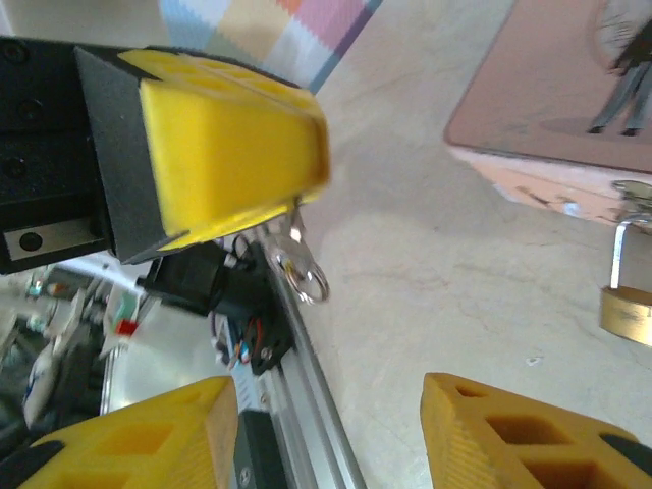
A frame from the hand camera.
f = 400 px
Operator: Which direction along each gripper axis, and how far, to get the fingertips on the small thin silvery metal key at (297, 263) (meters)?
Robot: 0.008m left, 0.023m up and 0.023m forward.
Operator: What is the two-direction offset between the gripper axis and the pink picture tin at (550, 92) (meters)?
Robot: 0.124m right and 0.052m up.
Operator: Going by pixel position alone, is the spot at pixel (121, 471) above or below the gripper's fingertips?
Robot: Below.
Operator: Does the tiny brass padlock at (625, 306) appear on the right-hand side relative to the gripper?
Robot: Yes.
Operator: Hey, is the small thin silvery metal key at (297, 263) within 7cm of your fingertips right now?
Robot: Yes.
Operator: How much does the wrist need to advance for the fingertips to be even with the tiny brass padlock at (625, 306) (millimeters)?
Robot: Approx. 107mm.
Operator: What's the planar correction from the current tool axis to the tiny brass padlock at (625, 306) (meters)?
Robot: 0.158m right and 0.048m down.
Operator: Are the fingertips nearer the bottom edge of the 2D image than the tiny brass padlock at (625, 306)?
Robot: Yes.
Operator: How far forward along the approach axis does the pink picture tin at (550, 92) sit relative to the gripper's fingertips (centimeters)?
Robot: Approx. 16.6cm.
